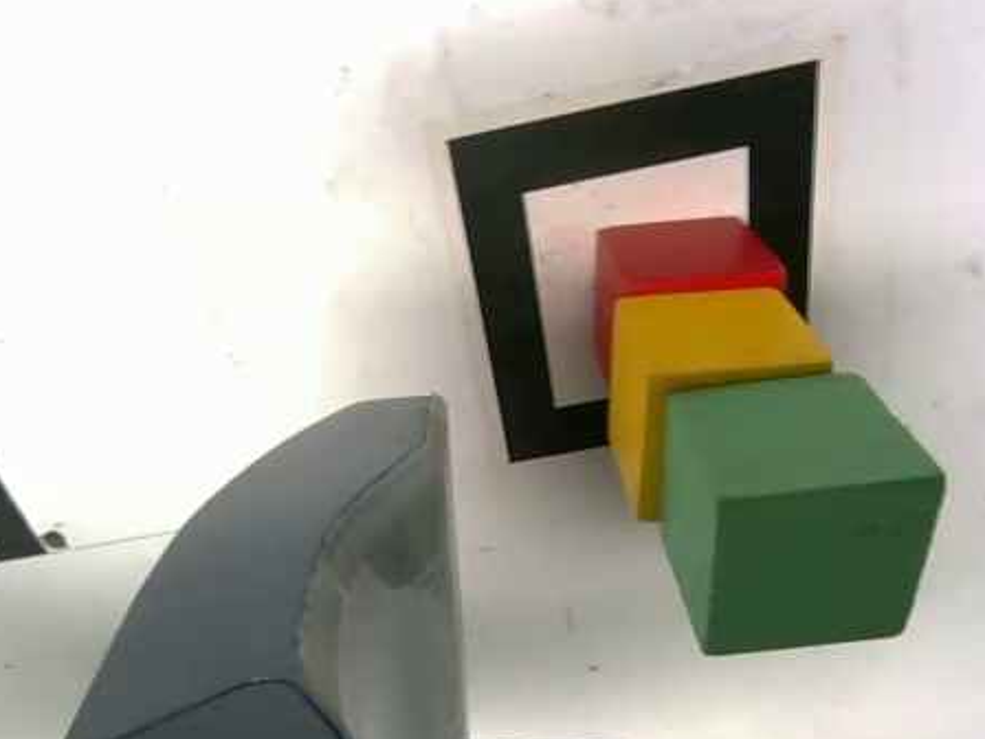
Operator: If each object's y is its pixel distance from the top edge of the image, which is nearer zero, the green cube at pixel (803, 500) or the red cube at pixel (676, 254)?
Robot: the red cube
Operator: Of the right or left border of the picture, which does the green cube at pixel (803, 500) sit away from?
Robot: left
